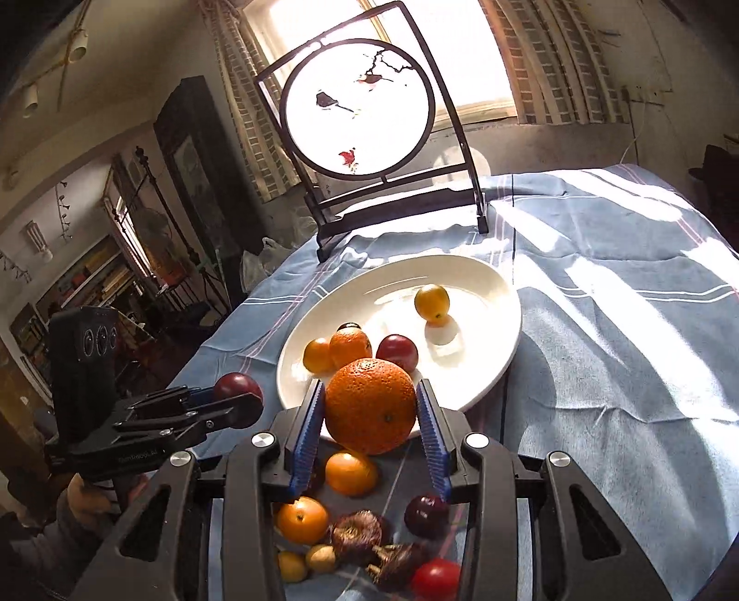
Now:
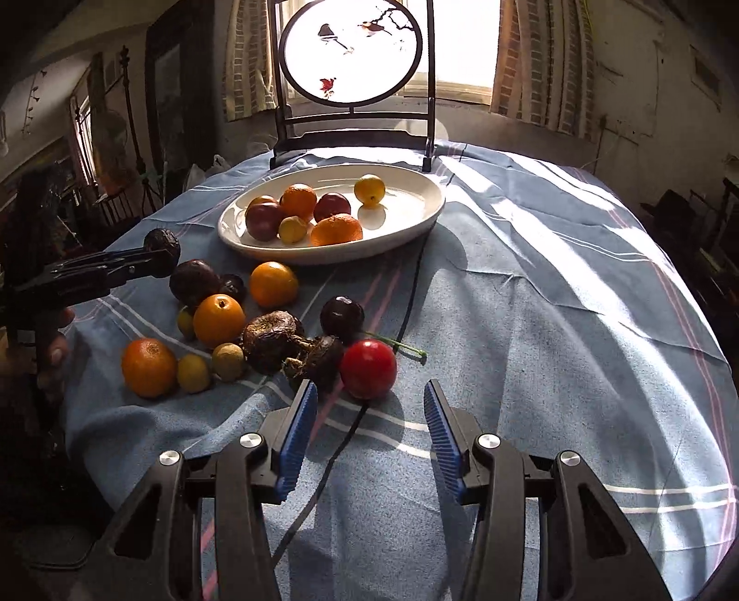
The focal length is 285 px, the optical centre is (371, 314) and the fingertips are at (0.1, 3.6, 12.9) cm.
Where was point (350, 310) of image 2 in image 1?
[434, 511]
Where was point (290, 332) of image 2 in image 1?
[376, 541]
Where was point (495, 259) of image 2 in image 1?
[585, 384]
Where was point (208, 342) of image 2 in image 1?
[299, 541]
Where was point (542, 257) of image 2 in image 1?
[632, 347]
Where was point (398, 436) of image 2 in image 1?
out of view
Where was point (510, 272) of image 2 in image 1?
[603, 404]
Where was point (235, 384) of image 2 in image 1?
[332, 575]
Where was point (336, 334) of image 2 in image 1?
[419, 535]
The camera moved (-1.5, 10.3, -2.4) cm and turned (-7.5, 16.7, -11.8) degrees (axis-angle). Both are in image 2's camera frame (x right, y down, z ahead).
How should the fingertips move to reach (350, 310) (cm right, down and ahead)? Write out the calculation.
In image 1: (434, 511)
Lens distortion: too large to triangulate
Depth by eye ~ 17.6 cm
Right of the camera = (x - centre x) * depth / focal length = (350 - 371) * 17.6 / 285 = -1.3 cm
Down from the camera = (y - centre y) * depth / focal length = (310 - 314) * 17.6 / 285 = -0.2 cm
Offset = (right, down, depth) - fingertips = (-1.3, -0.2, 17.6) - (0.1, 3.6, 12.9) = (-1.4, -3.8, 4.7) cm
Is that point where the fingertips would close? no
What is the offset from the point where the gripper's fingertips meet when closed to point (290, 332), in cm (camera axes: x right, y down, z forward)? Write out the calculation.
In image 1: (376, 541)
Lens distortion: too large to triangulate
Depth by eye ~ 16.6 cm
Right of the camera = (x - centre x) * depth / focal length = (290 - 371) * 16.6 / 285 = -4.7 cm
Down from the camera = (y - centre y) * depth / focal length = (332 - 314) * 16.6 / 285 = 1.0 cm
Offset = (right, down, depth) - fingertips = (-4.7, 1.0, 16.6) - (0.1, 3.6, 12.9) = (-4.8, -2.6, 3.7) cm
Is that point where the fingertips would close? no
